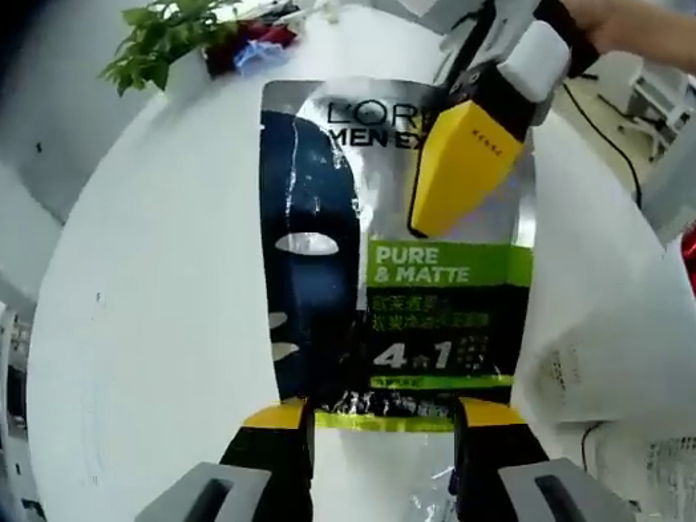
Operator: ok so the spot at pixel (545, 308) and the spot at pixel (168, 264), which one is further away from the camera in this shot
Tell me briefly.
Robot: It would be the spot at pixel (168, 264).
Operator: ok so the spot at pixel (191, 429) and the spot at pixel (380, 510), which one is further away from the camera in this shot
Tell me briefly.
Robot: It would be the spot at pixel (191, 429).
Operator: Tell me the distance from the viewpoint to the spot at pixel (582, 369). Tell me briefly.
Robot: Somewhere near 108 millimetres.
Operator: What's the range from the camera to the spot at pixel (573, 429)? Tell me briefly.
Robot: Approximately 94 millimetres.
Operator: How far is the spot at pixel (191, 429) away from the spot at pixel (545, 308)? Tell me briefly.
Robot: Approximately 244 millimetres.
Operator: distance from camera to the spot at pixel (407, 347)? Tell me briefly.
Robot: I'd say 98 millimetres.
